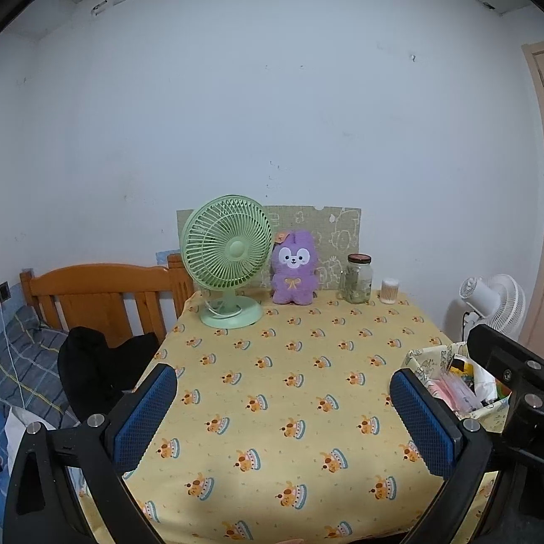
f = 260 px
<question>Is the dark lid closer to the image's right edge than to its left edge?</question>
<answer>yes</answer>
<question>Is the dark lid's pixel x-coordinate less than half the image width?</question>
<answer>no</answer>
